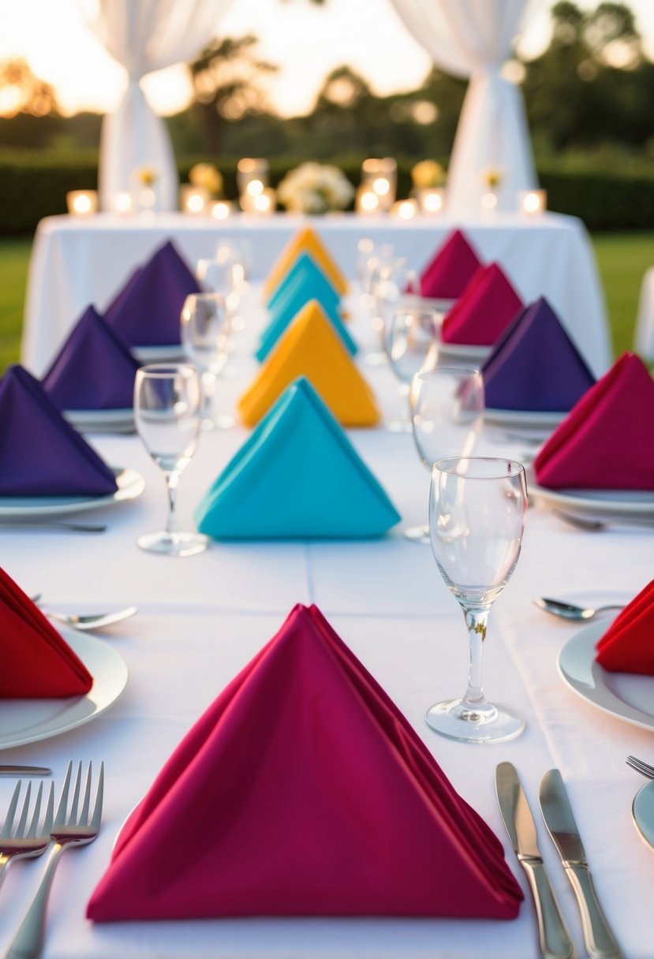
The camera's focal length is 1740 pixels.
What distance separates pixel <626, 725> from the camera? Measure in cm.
134.7
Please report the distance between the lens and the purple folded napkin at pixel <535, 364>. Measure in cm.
220.9
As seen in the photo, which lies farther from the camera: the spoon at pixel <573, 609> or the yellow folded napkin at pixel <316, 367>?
yellow folded napkin
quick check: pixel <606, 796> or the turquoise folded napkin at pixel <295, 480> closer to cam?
pixel <606, 796>
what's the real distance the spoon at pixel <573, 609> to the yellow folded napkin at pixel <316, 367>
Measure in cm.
69.4
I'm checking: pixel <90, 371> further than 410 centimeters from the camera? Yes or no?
no
